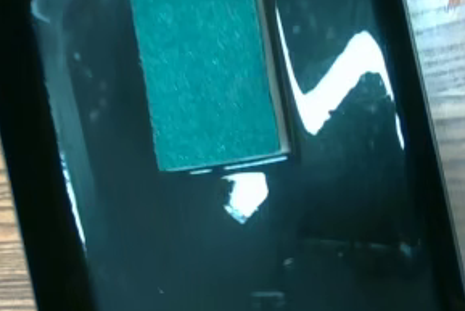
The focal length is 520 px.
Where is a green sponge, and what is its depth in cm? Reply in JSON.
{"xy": [197, 7], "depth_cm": 22.4}
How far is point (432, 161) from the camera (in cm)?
21.4
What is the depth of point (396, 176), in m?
0.236
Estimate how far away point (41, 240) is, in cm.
25.9
